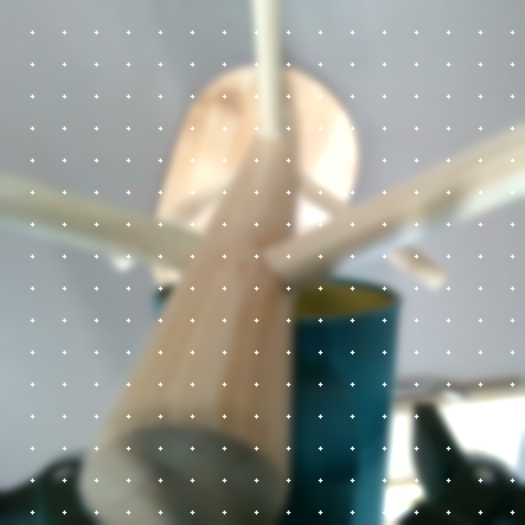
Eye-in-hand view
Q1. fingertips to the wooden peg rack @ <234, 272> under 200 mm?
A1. Yep.

